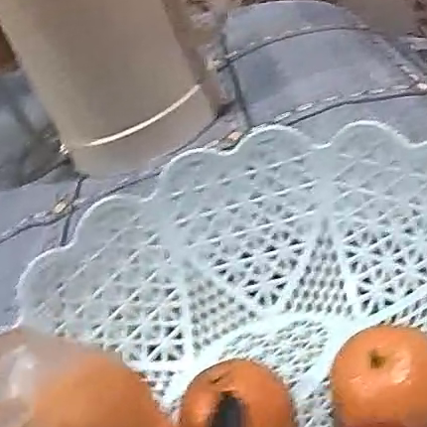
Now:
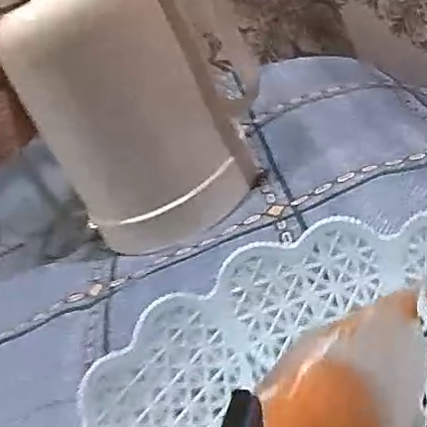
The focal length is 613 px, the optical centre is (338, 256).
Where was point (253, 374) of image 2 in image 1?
[187, 277]
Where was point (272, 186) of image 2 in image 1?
[235, 115]
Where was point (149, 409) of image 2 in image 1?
[86, 304]
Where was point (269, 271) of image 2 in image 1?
[208, 177]
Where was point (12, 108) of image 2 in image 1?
out of view
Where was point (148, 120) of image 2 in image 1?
[117, 45]
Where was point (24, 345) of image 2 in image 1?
out of view
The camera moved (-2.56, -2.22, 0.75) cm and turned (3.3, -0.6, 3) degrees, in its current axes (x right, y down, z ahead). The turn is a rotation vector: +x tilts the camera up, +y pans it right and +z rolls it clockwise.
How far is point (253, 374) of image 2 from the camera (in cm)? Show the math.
Match in image 1: (187, 277)
Lens distortion: small
Corrected for the turn = (187, 277) rotated by (-3.3, 0.6, -3) degrees = (195, 320)
Parallax in x = 195 - 253 = -58 px
Pixels from centre = 195 - 338 = -143 px
Depth = (focal length * move right - pixels from centre * move ahead) / parallax = (613 * (-2.56) - (-143) * 0.75) / (-58) = (-1569.28 - (-107.25)) / (-58) = -1462.03 / (-58) = 25.2 cm
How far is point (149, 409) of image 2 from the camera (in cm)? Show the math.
Match in image 1: (86, 304)
Lens distortion: too large to triangulate
Estimated depth ≈ 23.7 cm
